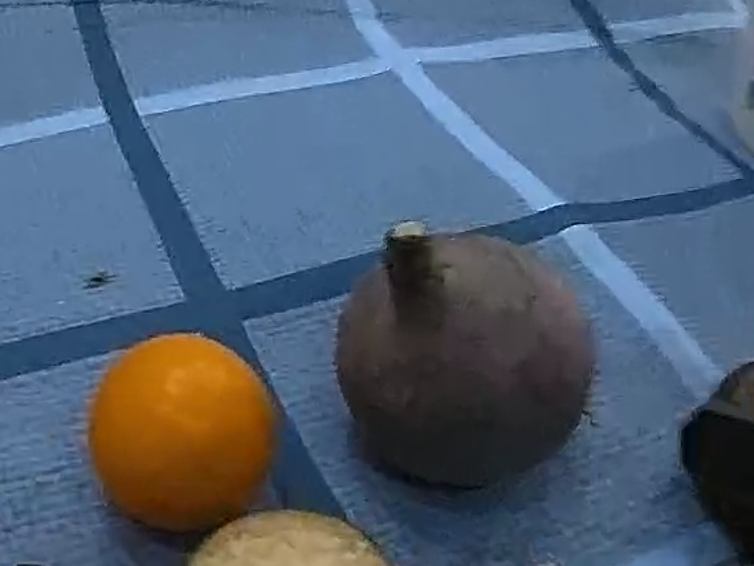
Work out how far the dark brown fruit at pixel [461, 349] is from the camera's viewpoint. 5.4 inches
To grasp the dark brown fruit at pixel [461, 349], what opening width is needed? 1.9 inches
